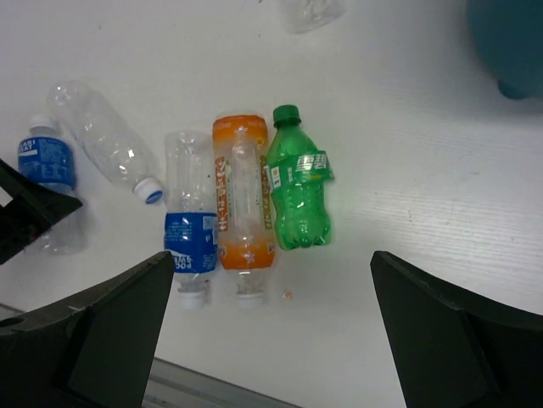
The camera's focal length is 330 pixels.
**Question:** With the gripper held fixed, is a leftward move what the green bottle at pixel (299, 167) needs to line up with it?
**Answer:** yes

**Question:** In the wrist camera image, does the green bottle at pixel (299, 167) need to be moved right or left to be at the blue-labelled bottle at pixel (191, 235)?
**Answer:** left

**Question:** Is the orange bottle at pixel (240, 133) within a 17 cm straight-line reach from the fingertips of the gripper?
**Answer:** no

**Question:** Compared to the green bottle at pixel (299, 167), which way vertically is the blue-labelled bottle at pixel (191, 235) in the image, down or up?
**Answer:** down

